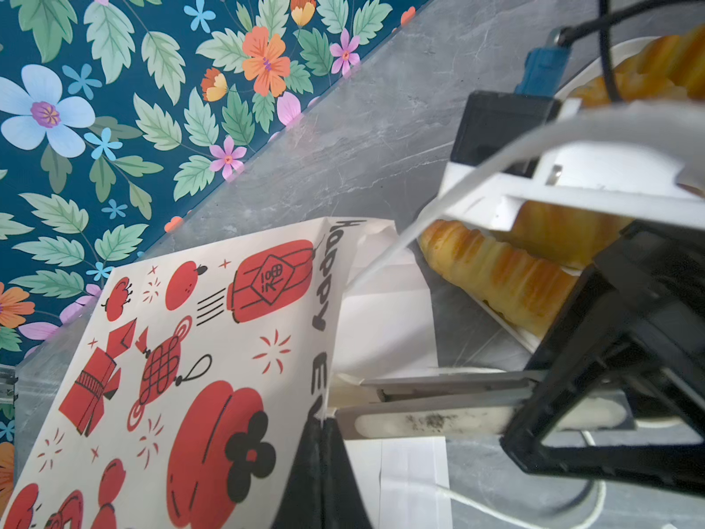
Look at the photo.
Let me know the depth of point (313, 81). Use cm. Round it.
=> 47
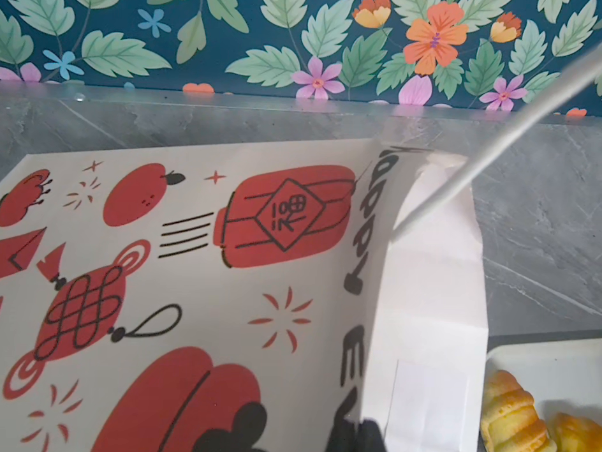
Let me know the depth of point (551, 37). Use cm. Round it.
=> 45
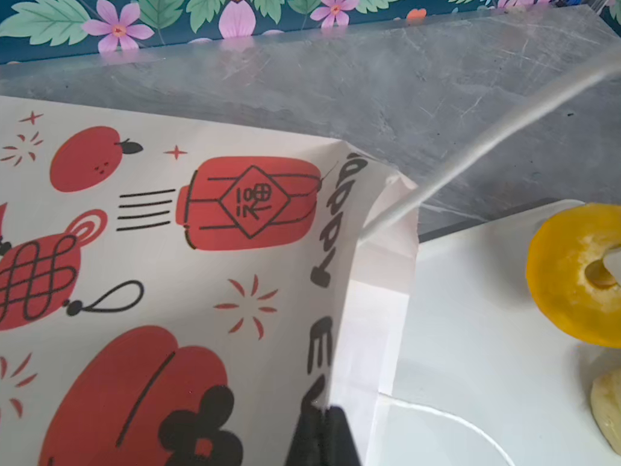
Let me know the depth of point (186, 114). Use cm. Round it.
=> 38
